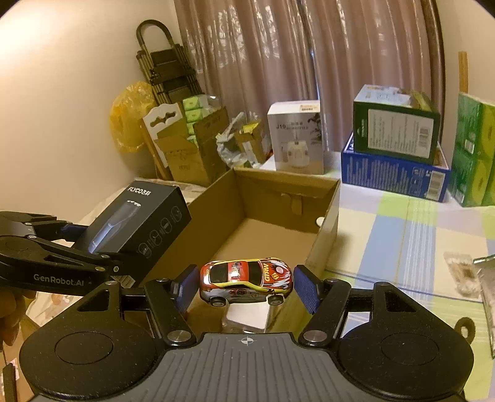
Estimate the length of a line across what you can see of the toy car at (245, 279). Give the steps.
Real size ≈ 2.5 cm
Endpoints: (245, 259), (246, 302)
Size in pixels = √((246 − 245)² + (302 − 259)²) = 43 px
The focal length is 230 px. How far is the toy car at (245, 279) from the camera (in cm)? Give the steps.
Depth = focal length × real size ÷ size in pixels = 230 × 2.5 ÷ 43 = 13.4 cm
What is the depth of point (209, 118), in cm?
120.6
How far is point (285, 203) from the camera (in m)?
0.43
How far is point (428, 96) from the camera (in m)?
0.42
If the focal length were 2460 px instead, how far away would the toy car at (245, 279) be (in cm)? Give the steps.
Depth = focal length × real size ÷ size in pixels = 2460 × 2.5 ÷ 43 = 143.0 cm
